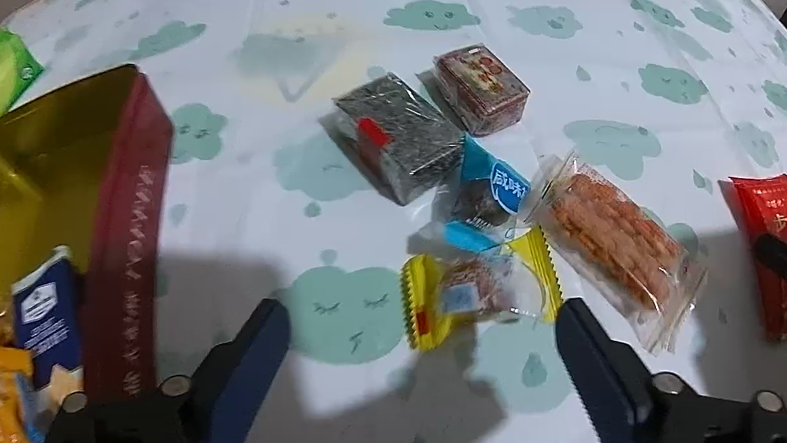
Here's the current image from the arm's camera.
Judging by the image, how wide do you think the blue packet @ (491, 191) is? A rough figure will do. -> 0.03 metres
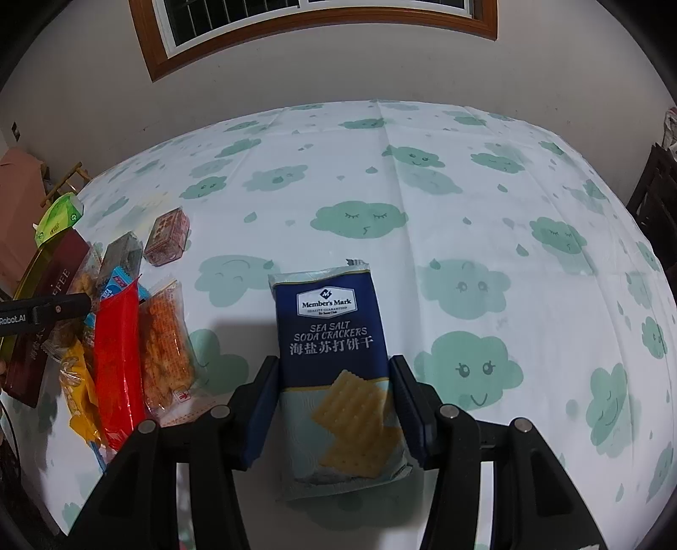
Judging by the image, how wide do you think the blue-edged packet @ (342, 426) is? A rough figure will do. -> 0.05 metres
